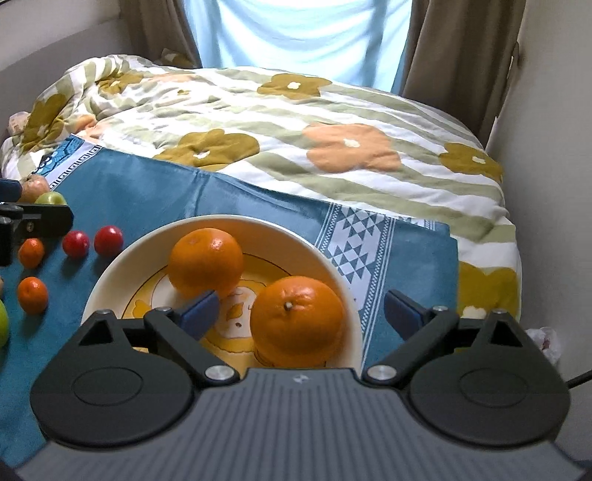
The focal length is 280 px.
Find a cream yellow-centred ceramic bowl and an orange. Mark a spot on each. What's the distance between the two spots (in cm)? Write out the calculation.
Cream yellow-centred ceramic bowl: at (134, 284), depth ~ 19.9 cm
Orange: at (296, 316), depth ~ 15.1 cm
Difference across the image ~ 13.8 cm
Depth difference = 19.9 - 15.1 = 4.8 cm
Distance = sqrt(difference across the image**2 + depth difference**2) = sqrt(13.8**2 + 4.8**2) = 14.6 cm
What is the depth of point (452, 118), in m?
0.997
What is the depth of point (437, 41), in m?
0.887
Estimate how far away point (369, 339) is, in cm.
19.4
